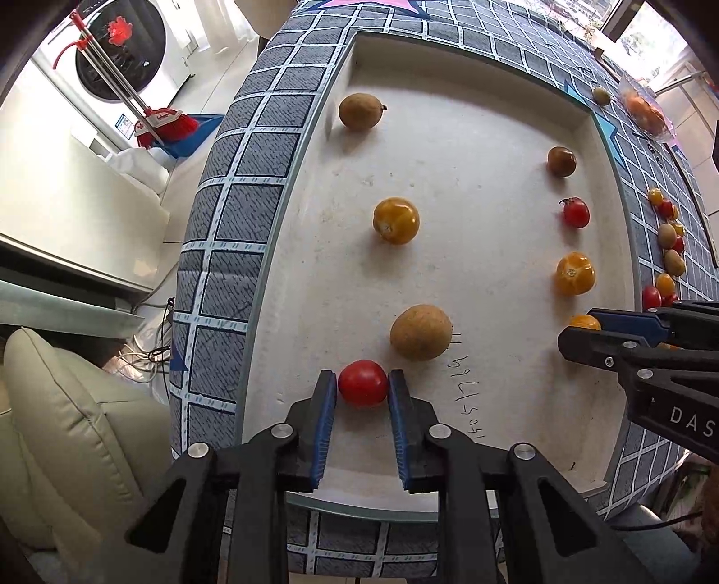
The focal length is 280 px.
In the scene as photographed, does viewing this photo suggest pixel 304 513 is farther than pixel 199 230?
No

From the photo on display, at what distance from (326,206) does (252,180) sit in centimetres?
5.0

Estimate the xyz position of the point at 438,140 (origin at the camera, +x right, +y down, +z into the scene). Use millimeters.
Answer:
(50, -96, 152)

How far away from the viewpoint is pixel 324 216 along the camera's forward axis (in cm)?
14.1

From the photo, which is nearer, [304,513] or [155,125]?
[304,513]

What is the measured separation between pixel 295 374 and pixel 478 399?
3.59 inches

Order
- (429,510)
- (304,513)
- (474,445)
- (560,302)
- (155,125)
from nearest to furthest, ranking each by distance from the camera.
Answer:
(474,445) < (429,510) < (304,513) < (560,302) < (155,125)

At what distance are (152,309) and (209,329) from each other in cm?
76.8

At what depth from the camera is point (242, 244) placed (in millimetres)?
139

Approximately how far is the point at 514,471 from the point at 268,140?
20.2 cm

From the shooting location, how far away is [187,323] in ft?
0.428

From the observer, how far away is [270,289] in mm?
111

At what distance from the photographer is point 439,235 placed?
13.9cm

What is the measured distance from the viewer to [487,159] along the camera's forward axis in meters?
0.150

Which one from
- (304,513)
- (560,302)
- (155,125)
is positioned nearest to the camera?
(304,513)

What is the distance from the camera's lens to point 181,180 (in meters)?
0.757

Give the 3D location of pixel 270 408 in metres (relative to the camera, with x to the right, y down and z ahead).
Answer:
(-0.043, 0.056, 0.121)

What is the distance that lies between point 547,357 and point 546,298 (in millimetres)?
33

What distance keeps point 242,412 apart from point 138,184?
0.892 meters

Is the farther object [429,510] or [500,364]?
[500,364]

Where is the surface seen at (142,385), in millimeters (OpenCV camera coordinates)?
(-667, 274, 625)

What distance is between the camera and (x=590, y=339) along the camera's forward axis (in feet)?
0.330

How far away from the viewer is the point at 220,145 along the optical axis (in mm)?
155
